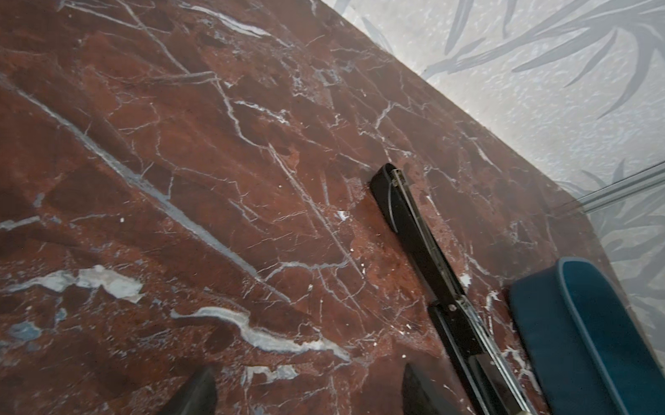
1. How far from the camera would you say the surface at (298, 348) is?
18.8 centimeters
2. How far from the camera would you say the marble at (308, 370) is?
18.5 centimeters
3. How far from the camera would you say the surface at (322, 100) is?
33.6 centimeters
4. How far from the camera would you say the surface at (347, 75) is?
39.6 centimeters
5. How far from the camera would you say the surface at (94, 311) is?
13.4 centimeters
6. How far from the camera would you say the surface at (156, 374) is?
13.7 centimeters
